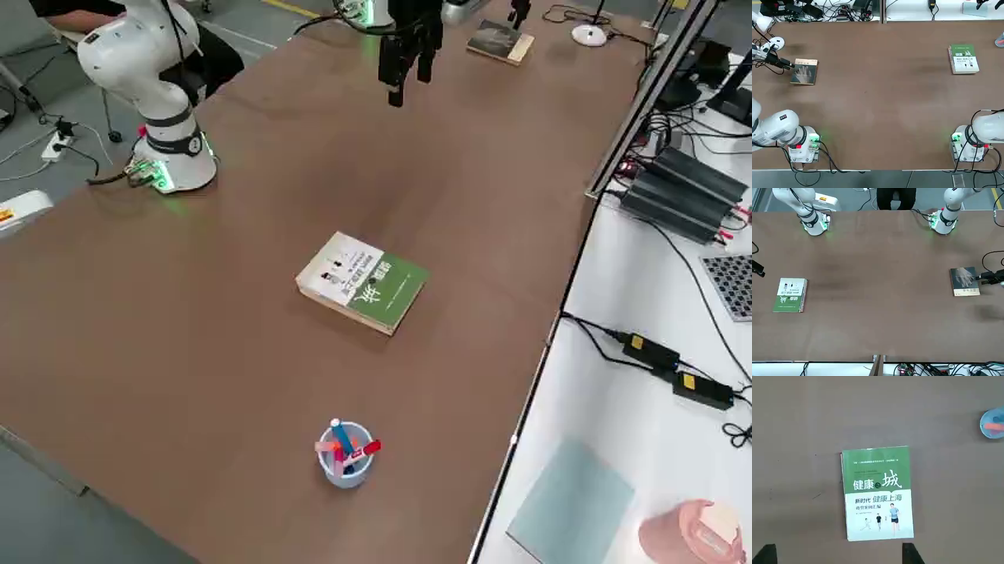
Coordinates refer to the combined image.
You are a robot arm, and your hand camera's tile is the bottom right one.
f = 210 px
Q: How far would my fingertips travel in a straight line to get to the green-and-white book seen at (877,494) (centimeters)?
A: Approximately 40.7 cm
